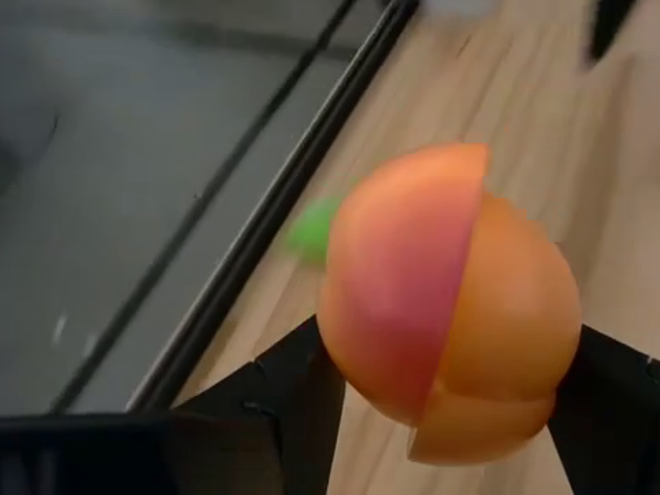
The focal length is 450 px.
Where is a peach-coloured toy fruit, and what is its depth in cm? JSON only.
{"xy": [451, 314], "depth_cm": 7.2}
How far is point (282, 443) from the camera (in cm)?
6.1
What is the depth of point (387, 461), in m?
0.306
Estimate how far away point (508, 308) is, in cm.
7.3
